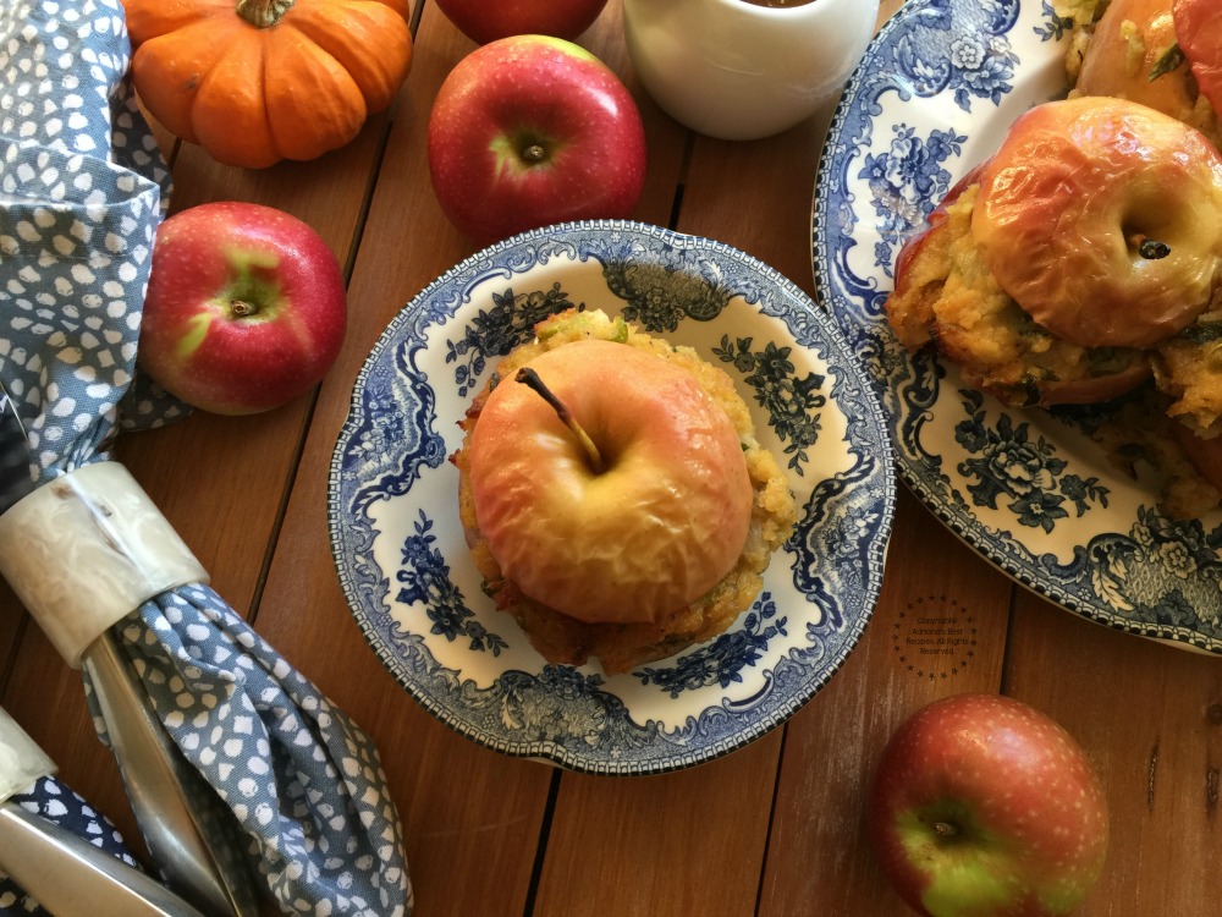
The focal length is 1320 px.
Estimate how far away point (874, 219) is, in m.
0.466
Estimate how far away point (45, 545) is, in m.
0.427
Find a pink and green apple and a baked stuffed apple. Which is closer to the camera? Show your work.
Pink and green apple: pixel (533, 138), depth ~ 46.3 cm
Baked stuffed apple: pixel (617, 493), depth ~ 36.0 cm
Depths: 36.0 < 46.3
Answer: baked stuffed apple
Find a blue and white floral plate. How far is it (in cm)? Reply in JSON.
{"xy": [441, 574], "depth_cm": 42.3}
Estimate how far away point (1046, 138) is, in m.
0.410
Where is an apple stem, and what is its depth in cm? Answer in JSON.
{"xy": [562, 415], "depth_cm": 35.6}
